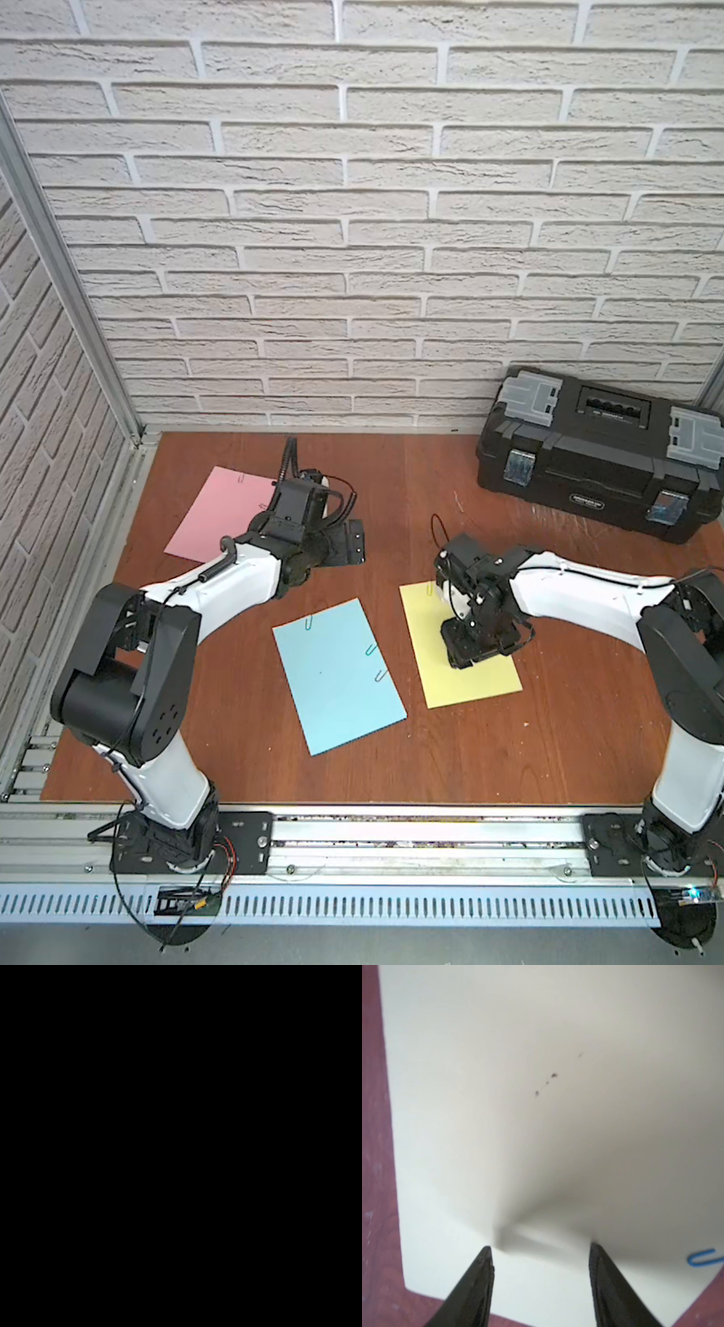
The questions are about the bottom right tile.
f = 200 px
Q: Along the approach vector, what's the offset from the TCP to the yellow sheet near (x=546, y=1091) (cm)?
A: approximately 0.9 centimeters
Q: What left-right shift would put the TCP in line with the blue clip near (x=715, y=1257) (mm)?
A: right 77 millimeters
